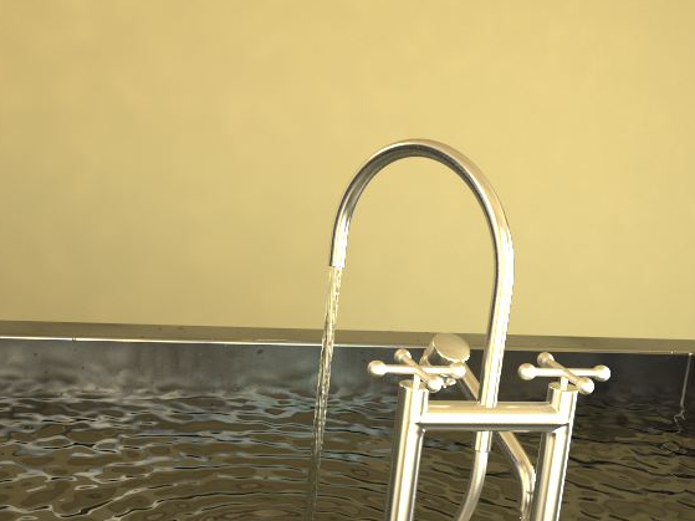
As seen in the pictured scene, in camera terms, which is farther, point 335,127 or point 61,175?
point 335,127

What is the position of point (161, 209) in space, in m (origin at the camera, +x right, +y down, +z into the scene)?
(-0.74, -0.20, 4.33)

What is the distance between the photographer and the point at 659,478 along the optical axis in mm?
1890

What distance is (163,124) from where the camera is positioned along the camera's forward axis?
14.0 ft

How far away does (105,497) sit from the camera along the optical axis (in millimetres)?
1560

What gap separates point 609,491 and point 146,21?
2.93 meters

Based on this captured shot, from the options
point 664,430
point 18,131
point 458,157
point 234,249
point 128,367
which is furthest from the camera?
point 234,249

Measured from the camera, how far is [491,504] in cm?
169

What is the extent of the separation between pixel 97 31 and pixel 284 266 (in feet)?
3.94

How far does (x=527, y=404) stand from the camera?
1.13m

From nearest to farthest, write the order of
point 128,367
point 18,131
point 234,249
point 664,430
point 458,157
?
point 458,157 < point 128,367 < point 664,430 < point 18,131 < point 234,249

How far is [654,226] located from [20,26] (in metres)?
2.86

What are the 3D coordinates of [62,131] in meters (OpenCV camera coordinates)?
(-1.09, -0.49, 4.15)

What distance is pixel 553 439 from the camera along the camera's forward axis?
1.14 metres

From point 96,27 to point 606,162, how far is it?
2258 mm

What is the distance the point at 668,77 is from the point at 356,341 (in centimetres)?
325

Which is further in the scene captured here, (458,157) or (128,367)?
(128,367)

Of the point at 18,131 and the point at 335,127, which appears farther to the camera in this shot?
the point at 335,127

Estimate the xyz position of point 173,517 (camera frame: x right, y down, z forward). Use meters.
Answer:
(-0.24, 0.36, 1.52)

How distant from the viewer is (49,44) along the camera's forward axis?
4.07 meters

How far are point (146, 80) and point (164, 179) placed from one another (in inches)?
15.5

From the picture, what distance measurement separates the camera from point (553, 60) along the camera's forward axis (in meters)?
4.70

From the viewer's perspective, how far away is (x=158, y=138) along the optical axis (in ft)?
14.0
